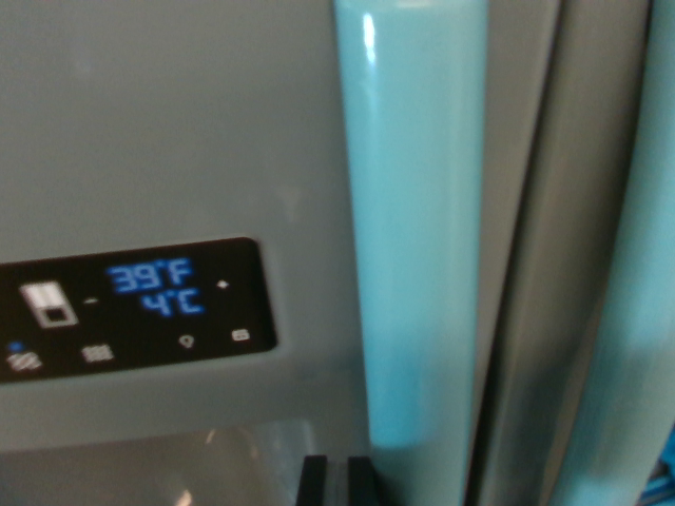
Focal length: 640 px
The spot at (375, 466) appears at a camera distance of 13.6cm.
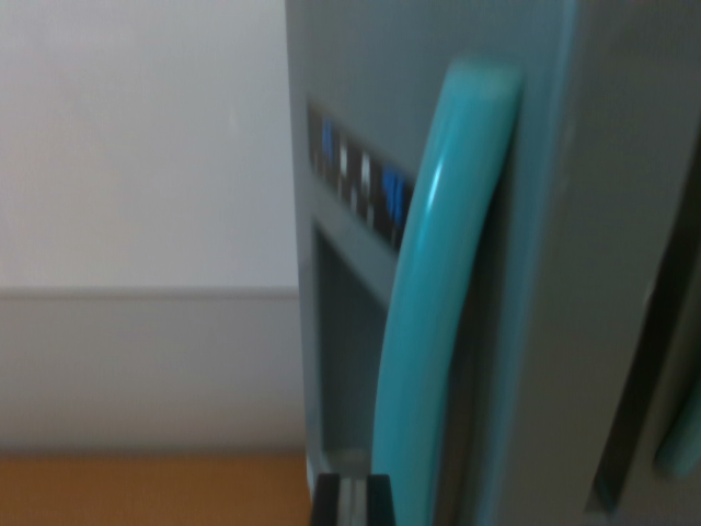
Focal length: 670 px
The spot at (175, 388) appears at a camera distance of 63.5cm.
